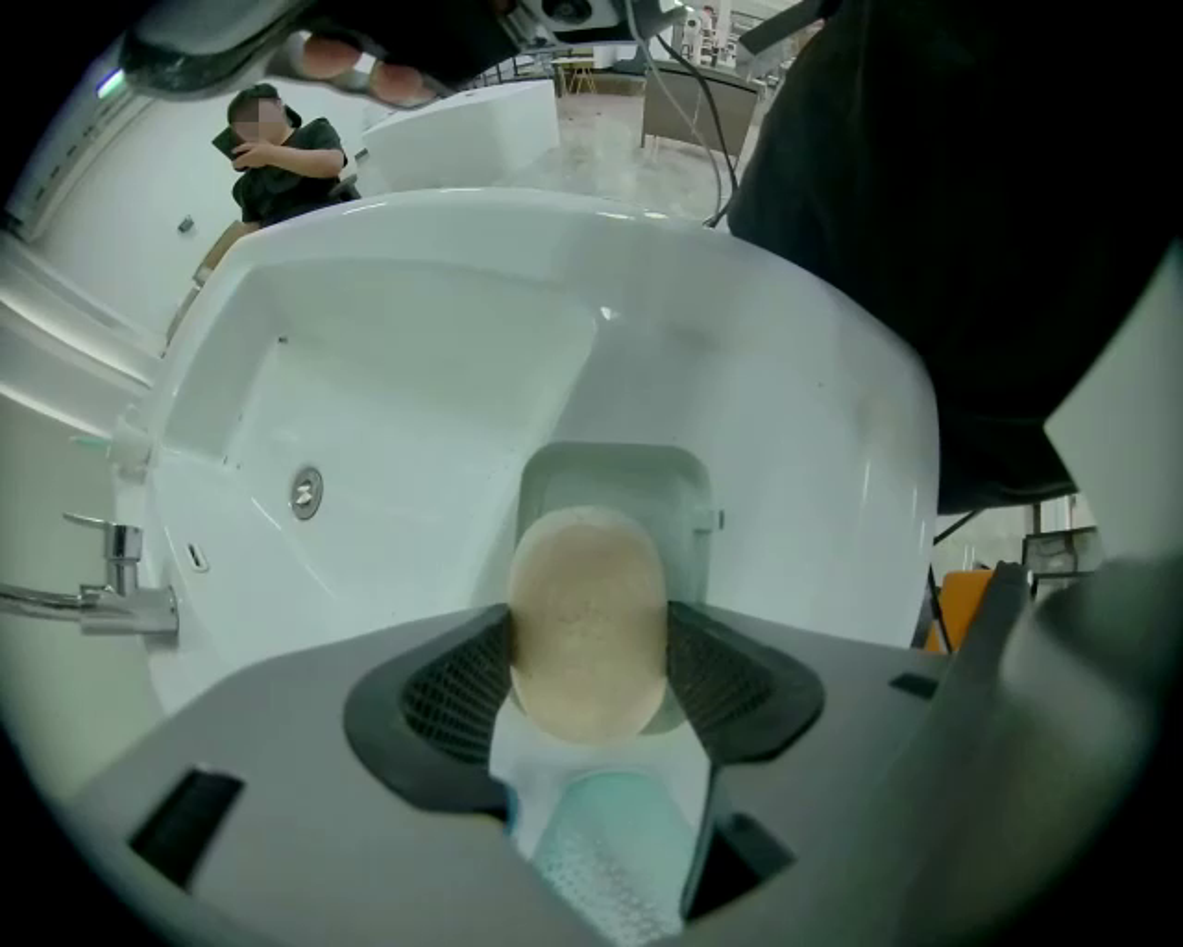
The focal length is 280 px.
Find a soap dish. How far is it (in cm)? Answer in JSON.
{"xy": [620, 479], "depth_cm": 11.3}
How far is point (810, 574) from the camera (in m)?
0.105
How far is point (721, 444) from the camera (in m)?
0.119
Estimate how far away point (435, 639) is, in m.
0.064
